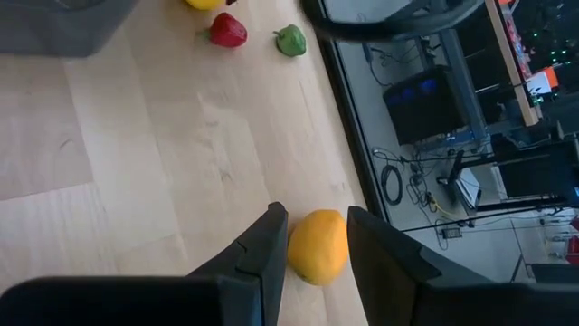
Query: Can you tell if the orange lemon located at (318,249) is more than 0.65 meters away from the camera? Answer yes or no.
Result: No
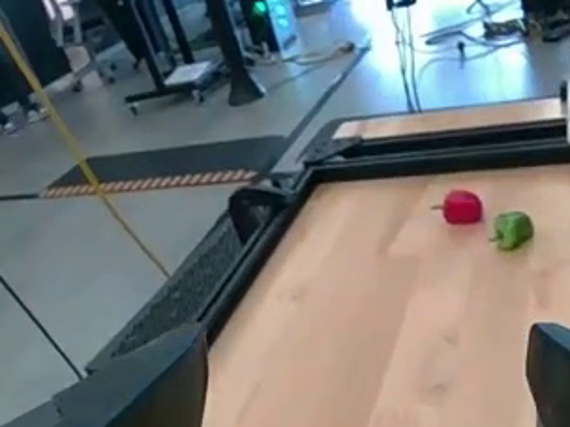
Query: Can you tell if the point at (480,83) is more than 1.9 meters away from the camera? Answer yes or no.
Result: Yes
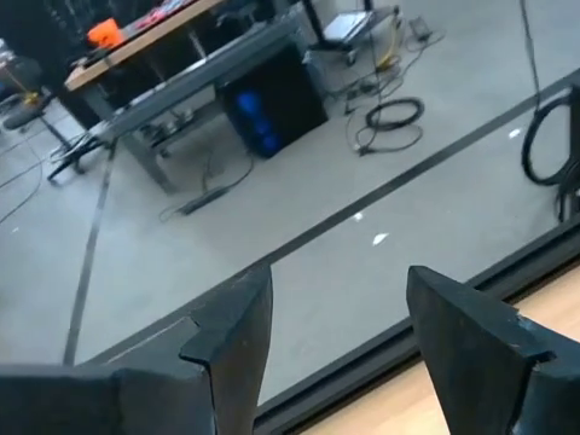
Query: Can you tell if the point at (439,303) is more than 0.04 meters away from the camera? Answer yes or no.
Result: Yes
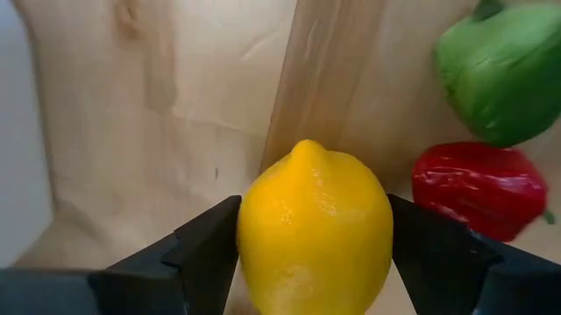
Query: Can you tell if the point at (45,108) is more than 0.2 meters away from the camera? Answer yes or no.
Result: No
